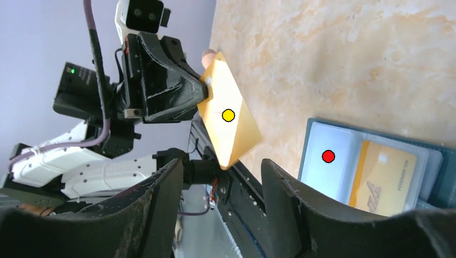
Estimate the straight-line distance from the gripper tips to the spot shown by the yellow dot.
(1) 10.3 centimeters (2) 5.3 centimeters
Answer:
(2) 5.3 centimeters
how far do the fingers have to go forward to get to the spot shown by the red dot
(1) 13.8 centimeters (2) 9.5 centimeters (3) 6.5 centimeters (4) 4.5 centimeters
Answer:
(3) 6.5 centimeters
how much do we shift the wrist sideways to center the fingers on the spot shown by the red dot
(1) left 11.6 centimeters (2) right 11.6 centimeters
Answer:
(2) right 11.6 centimeters
